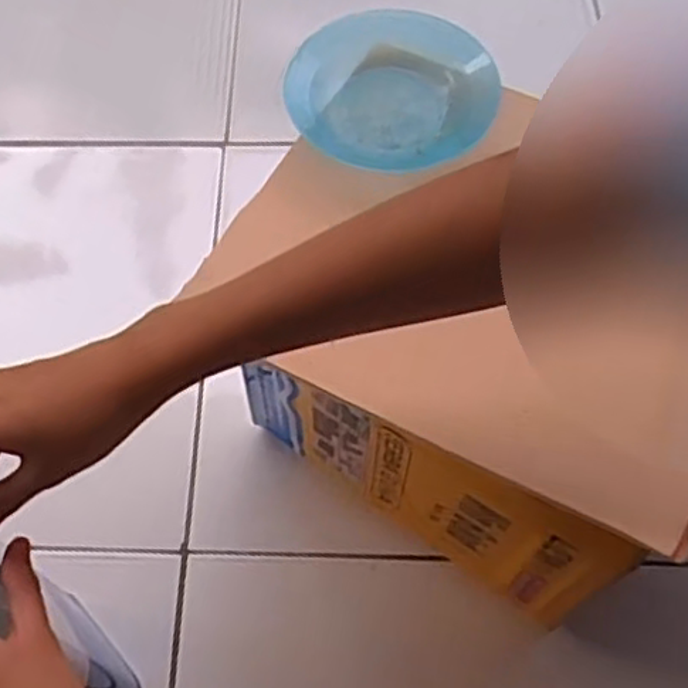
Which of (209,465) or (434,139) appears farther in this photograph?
(209,465)

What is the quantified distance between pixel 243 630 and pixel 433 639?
5.30 inches

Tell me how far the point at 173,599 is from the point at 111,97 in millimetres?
890

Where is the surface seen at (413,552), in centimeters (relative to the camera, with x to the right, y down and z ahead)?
(4.9, 15.1, 64.8)

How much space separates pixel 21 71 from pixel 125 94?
0.157m

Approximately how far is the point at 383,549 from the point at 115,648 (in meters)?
0.205

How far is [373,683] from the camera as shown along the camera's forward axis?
0.612 metres

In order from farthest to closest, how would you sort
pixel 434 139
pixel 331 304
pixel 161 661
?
1. pixel 161 661
2. pixel 434 139
3. pixel 331 304

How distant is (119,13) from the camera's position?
3.690 ft

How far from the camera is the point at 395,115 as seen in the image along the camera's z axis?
0.514m

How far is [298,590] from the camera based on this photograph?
0.639 metres

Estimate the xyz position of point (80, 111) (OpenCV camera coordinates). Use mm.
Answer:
(-420, -370, 1283)

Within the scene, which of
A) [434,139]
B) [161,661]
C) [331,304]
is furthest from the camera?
[161,661]

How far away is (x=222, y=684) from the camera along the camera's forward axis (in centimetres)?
60.9

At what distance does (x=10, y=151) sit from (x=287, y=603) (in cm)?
50.3

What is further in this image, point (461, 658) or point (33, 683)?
point (461, 658)

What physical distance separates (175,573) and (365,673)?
0.152 metres

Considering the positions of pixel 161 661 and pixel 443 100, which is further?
pixel 161 661

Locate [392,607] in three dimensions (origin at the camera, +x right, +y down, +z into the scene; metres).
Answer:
(0.032, 0.187, 0.633)

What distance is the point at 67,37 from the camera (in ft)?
3.797

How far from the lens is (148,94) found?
4.165 feet

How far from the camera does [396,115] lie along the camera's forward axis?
514 mm

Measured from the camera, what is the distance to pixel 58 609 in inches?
24.56
